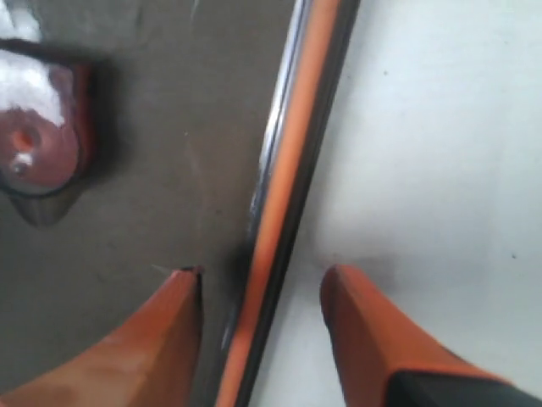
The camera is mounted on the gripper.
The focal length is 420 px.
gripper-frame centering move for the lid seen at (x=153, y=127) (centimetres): left 3 and up 5
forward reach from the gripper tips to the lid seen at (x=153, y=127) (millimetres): 19
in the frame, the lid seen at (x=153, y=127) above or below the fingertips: above
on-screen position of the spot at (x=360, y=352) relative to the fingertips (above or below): below
